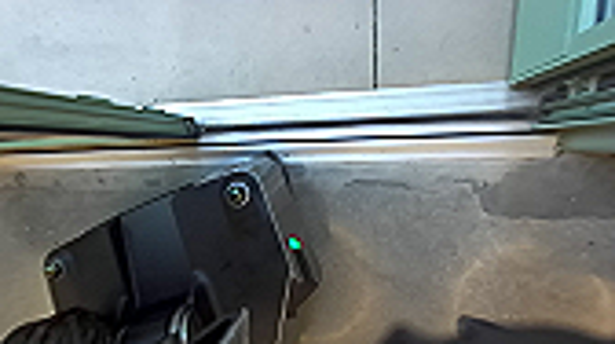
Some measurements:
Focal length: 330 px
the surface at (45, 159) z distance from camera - 44 inches
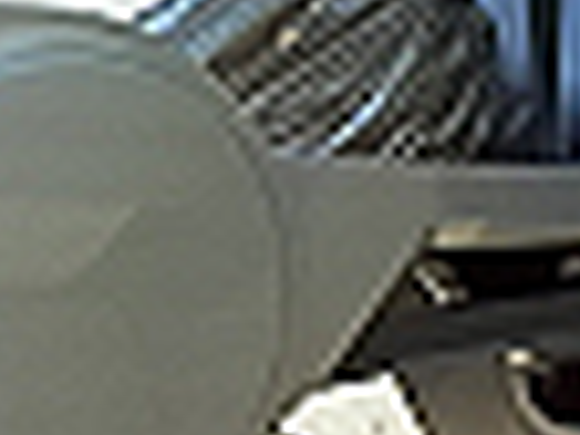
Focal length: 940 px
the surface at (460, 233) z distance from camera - 14 inches
